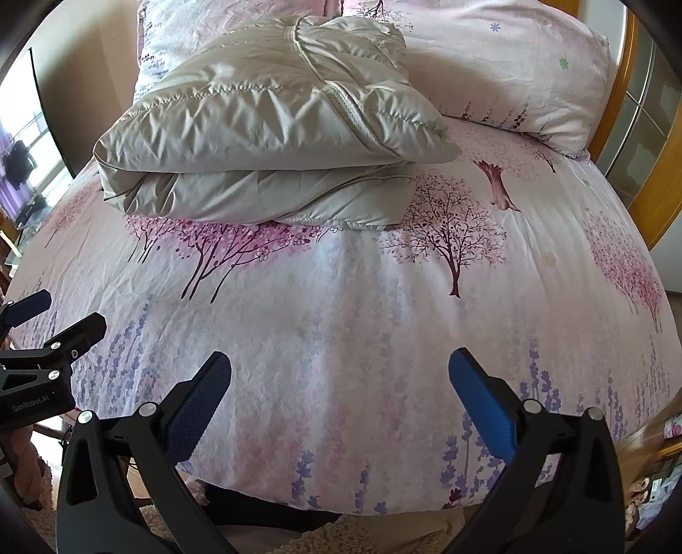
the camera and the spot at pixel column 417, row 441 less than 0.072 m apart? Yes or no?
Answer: no
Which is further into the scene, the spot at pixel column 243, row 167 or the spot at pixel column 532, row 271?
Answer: The spot at pixel column 532, row 271 is more distant.
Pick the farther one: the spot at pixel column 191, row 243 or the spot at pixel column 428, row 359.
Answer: The spot at pixel column 191, row 243 is deeper.
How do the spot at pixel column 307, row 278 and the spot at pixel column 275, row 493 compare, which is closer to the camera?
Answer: The spot at pixel column 275, row 493.
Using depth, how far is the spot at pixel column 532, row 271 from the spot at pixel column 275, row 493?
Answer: Looks like 0.238 m.
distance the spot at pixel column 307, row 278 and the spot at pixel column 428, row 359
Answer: Close to 0.089 m.
